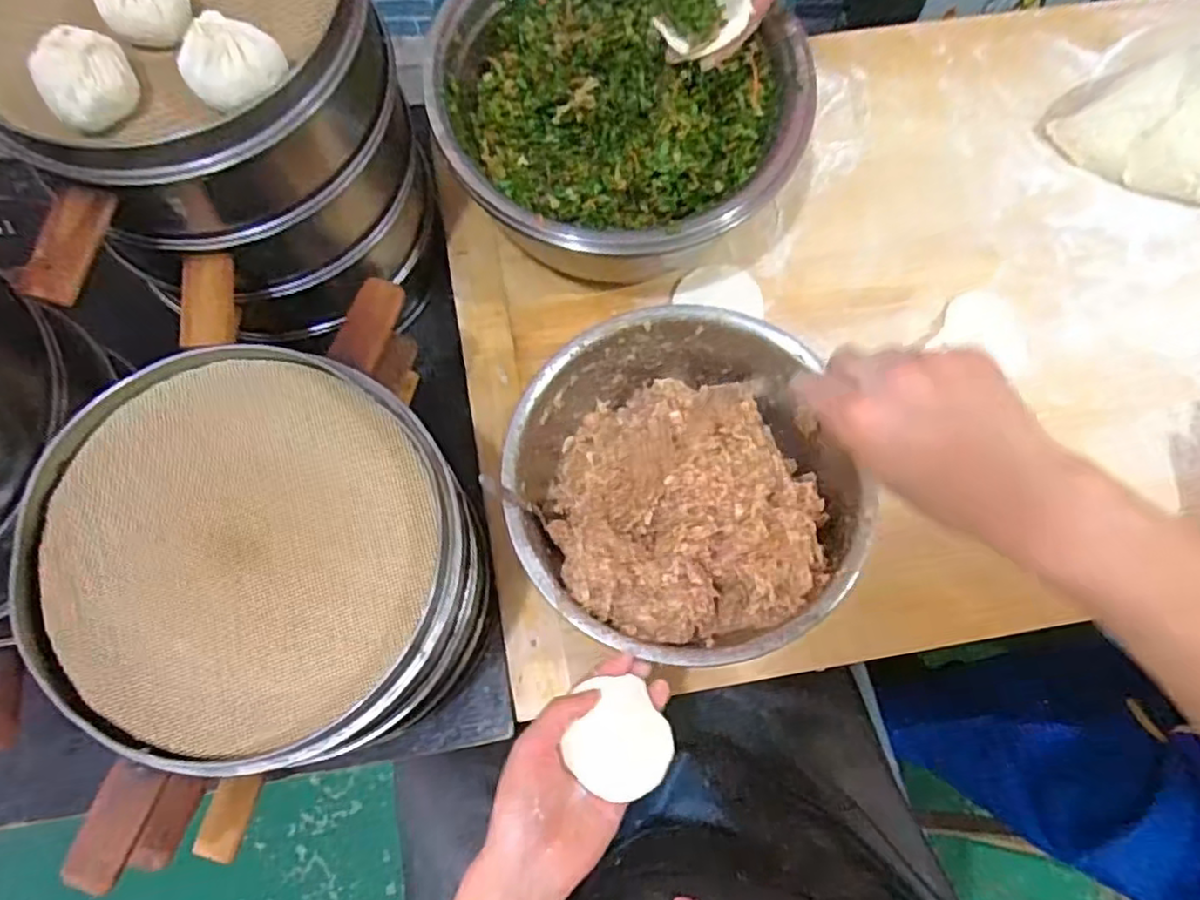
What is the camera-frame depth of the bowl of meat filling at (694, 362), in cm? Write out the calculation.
Opposite edges: (502, 491), (876, 491)
True size across the line of sight ≈ 28.9 cm
Size in the image = 876 - 502 = 374 px
Focal length ≈ 690 px
Distance = focal length × true size / size in the image = 690 × 28.9 / 374 = 53.3 cm
